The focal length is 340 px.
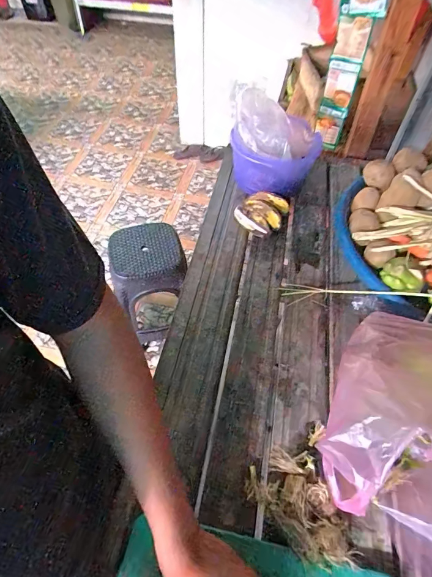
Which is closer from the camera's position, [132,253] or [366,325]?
[366,325]

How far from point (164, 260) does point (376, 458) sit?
1.048 m

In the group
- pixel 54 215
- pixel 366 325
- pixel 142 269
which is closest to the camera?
pixel 54 215

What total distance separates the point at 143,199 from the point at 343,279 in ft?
5.416

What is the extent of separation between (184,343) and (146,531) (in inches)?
9.90

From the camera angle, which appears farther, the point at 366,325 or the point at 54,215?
the point at 366,325

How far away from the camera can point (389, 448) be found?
33.4cm

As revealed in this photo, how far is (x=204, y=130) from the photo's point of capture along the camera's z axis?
243.3 cm

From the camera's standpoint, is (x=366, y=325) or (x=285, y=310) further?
(x=285, y=310)

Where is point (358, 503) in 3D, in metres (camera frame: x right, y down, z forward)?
(0.152, 0.228, 0.363)

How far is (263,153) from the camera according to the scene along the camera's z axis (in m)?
0.696

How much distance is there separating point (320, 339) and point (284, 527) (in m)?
0.269

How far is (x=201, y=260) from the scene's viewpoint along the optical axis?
671mm

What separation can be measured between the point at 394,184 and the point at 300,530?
0.598 m

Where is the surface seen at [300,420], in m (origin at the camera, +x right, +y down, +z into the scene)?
(0.118, 0.185, 0.480)

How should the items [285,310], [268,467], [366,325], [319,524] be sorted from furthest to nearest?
[285,310], [366,325], [268,467], [319,524]

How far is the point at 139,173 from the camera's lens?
88.75 inches

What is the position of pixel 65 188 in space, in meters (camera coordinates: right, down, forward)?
(-0.132, -0.088, 0.300)

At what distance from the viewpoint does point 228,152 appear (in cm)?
239.1

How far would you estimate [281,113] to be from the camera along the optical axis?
0.718 m

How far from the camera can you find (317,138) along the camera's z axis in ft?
2.349

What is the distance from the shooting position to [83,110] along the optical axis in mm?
390

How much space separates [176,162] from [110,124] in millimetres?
2067
